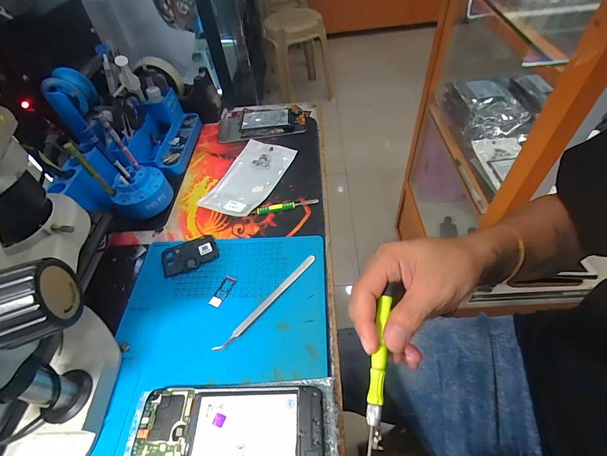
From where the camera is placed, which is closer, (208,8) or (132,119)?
(132,119)

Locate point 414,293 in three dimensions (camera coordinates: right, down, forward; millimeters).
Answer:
(84, 49, 238)

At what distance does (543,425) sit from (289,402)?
0.996ft

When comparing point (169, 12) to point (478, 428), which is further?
point (169, 12)

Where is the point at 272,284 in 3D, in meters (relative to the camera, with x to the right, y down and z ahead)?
(-0.037, 0.067, 0.375)

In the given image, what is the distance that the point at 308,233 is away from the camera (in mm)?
415

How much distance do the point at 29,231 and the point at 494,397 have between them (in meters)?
0.54

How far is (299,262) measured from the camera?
389 millimetres

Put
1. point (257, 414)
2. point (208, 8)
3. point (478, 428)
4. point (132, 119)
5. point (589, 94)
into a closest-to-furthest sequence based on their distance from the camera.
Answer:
point (257, 414) → point (589, 94) → point (478, 428) → point (132, 119) → point (208, 8)

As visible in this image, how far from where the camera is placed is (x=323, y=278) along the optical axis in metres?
0.38

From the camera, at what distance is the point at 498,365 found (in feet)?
1.37

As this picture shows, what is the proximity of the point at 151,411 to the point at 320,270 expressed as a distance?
216 millimetres

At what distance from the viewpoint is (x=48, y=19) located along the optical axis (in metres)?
0.46

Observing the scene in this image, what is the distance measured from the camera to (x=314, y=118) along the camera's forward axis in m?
0.59

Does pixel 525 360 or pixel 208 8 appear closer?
pixel 525 360

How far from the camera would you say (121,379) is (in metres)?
0.32

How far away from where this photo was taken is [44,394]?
0.26m

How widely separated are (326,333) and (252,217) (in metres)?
0.19

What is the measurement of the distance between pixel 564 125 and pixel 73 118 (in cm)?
61.8

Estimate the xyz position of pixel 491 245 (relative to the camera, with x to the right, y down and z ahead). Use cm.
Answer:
(16.7, 1.5, 28.1)

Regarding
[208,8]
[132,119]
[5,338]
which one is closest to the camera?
[5,338]

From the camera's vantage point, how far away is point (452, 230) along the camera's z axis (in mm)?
871

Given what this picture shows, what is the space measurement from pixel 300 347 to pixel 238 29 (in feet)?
6.57
